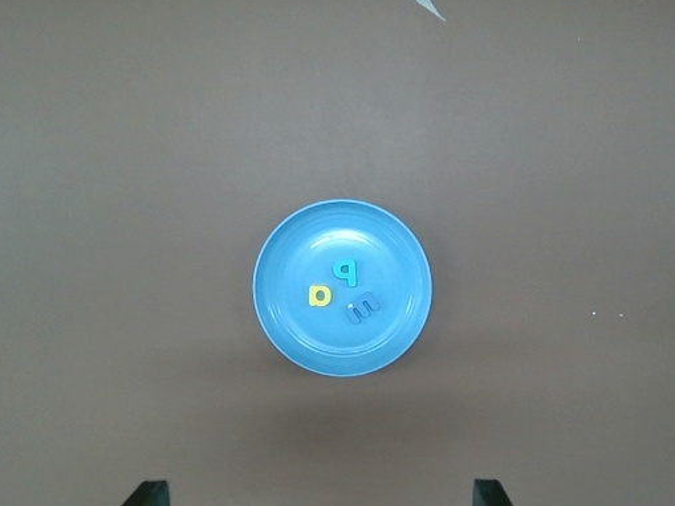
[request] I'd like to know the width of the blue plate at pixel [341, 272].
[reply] 19.7cm.
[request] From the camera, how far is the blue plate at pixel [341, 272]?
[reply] 58.6cm.
